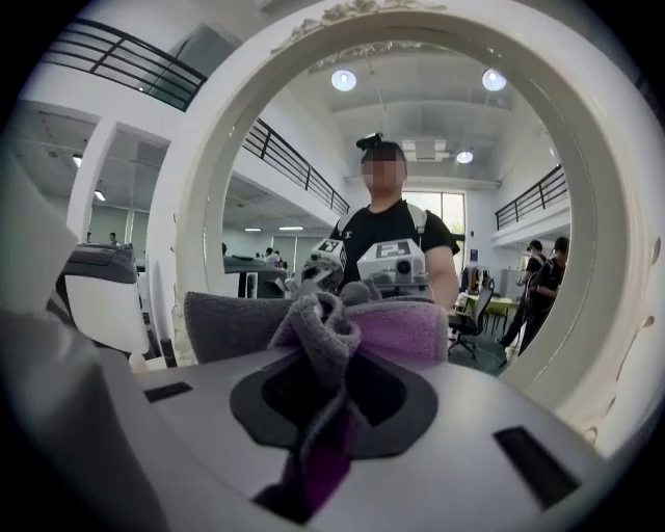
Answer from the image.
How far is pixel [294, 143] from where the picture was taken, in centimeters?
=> 305.4 cm
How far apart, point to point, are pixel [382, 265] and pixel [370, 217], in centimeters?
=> 45.0 cm
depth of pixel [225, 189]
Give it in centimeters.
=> 23.2 cm
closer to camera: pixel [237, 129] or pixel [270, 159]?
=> pixel [237, 129]
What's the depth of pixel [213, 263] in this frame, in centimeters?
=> 21.1 cm
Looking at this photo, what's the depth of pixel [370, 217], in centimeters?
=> 60.6 cm
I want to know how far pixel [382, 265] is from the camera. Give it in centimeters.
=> 20.4 cm
